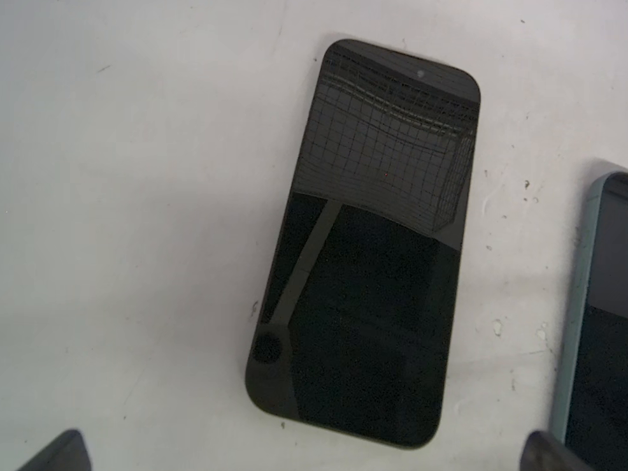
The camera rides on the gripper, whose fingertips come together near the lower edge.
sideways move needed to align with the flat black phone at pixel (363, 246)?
Close to 2.3 centimetres to the right.
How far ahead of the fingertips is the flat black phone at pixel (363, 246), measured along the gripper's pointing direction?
Around 8.6 centimetres to go.
